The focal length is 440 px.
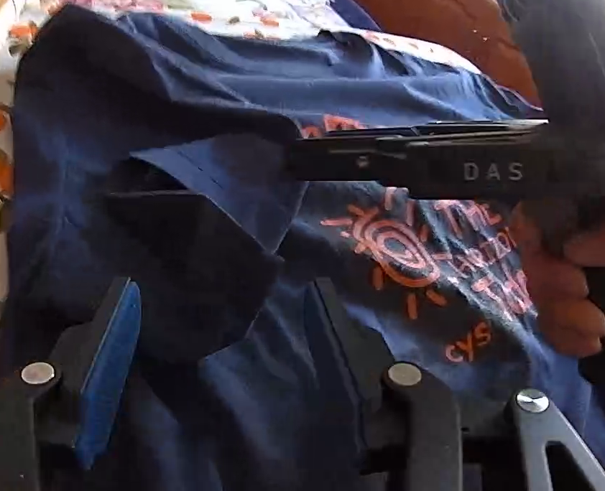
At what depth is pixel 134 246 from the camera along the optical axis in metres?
0.169

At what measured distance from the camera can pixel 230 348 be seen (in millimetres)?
166

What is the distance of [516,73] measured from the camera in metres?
1.379

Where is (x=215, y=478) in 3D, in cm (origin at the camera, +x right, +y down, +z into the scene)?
(-2.5, 7.9, 13.4)

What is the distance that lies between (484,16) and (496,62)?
18.1 centimetres

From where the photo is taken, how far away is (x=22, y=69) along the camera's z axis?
209mm

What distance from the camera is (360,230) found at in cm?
23.8

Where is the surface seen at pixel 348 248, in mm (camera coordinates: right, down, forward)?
(22, 1, 220)

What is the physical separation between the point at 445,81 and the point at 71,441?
44.6cm

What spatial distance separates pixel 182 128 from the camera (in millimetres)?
215

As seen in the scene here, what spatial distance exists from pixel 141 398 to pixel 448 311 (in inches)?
6.15

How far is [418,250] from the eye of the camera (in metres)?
0.253

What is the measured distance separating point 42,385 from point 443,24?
72.70 inches

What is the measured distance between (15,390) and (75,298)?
0.276ft

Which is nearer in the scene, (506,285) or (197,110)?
(197,110)

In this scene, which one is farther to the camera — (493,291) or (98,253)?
(493,291)

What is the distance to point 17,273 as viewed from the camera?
0.145m

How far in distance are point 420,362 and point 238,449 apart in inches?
3.87

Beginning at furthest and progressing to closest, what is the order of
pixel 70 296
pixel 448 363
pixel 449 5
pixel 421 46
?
pixel 449 5
pixel 421 46
pixel 448 363
pixel 70 296

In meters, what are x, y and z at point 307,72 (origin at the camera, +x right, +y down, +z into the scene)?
(0.007, -0.138, 0.343)

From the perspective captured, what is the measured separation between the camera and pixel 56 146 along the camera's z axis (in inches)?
7.39

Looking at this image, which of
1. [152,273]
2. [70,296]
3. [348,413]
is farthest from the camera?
[152,273]

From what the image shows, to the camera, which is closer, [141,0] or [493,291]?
[493,291]
